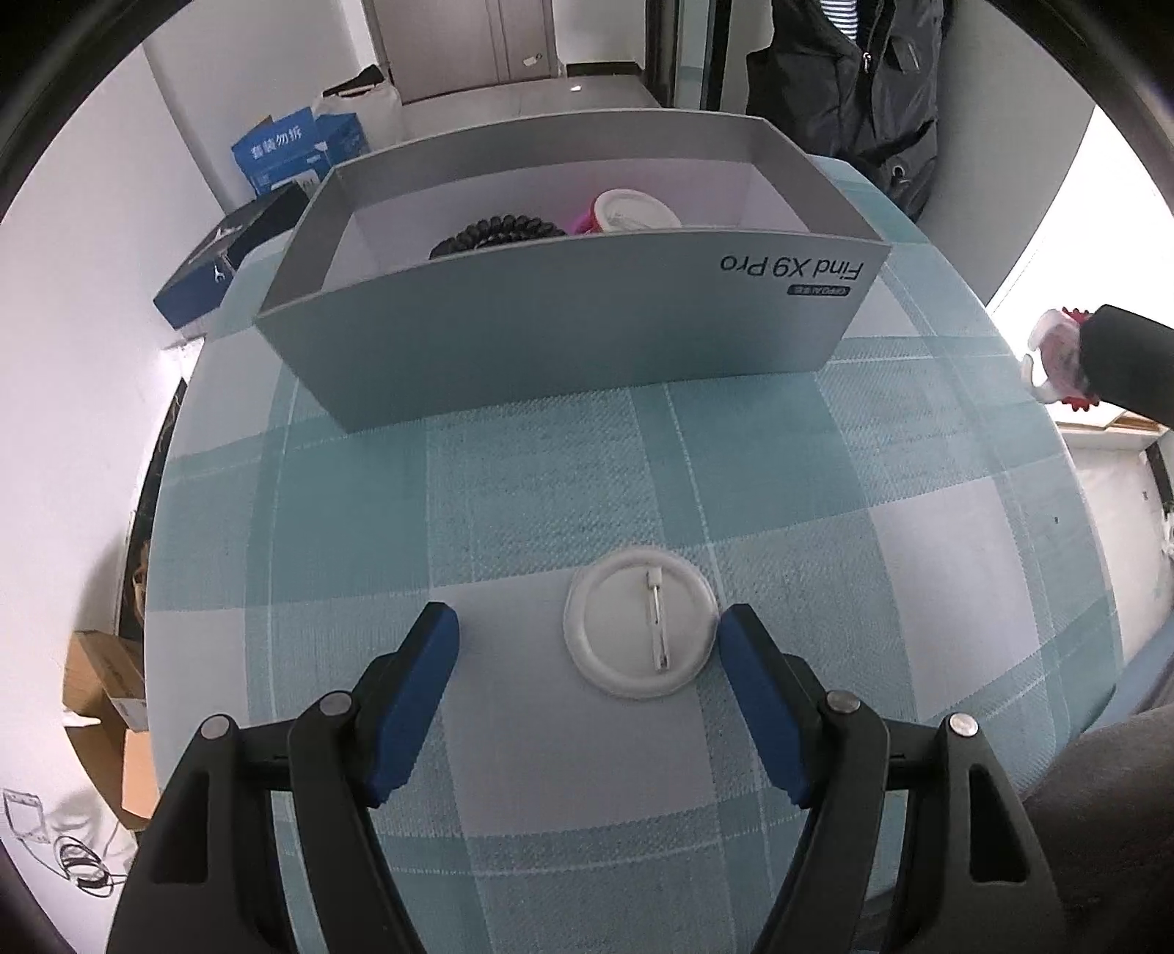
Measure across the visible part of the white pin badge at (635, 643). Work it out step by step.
Physical size: about 4.3 cm
Edge pixels: (625, 699), (654, 547)
Apparent size = sqrt((654 - 625)^2 + (699 - 547)^2) = 155 px
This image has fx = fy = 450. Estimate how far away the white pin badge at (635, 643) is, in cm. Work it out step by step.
Distance from the camera = focal length * physical size / apparent size = 450 * 4.3 / 155 = 12.5 cm
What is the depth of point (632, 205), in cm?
15.0
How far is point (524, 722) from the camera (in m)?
0.11
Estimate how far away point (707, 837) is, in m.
0.10
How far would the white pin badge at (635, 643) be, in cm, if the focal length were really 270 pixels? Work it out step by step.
Distance from the camera = focal length * physical size / apparent size = 270 * 4.3 / 155 = 7.5 cm
